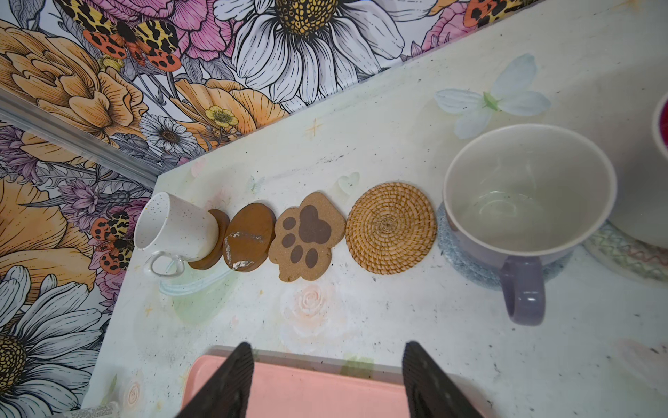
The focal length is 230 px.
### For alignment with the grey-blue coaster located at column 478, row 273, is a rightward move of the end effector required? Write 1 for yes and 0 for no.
1

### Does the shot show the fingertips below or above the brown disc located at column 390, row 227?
below

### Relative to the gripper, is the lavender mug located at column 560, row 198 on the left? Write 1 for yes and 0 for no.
0

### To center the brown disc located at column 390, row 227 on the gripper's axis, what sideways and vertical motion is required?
7.8 cm right, then 4.3 cm down

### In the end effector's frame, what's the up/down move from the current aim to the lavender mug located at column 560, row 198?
2.2 cm up

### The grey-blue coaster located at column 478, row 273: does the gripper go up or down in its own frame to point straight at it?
down

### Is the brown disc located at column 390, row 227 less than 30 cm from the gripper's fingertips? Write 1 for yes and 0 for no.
1

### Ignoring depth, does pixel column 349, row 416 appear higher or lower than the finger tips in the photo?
lower

